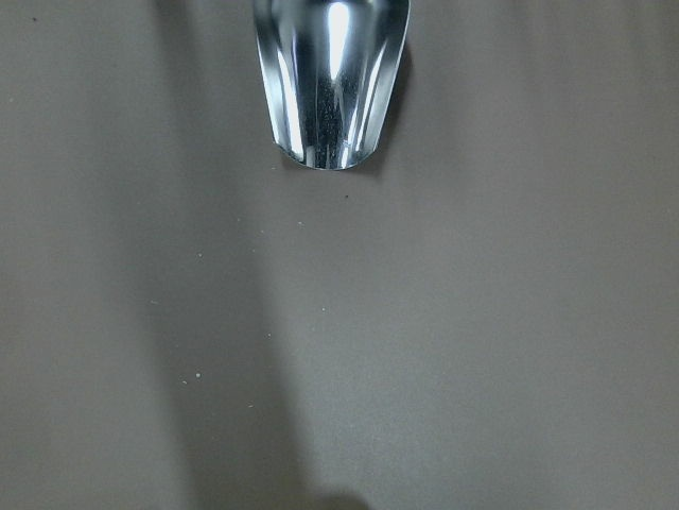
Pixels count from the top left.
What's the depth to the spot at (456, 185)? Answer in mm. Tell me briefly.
About 347 millimetres.
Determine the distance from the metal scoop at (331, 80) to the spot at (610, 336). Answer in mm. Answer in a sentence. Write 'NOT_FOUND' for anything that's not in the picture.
I get 266 millimetres.
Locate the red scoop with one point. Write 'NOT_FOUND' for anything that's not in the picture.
NOT_FOUND
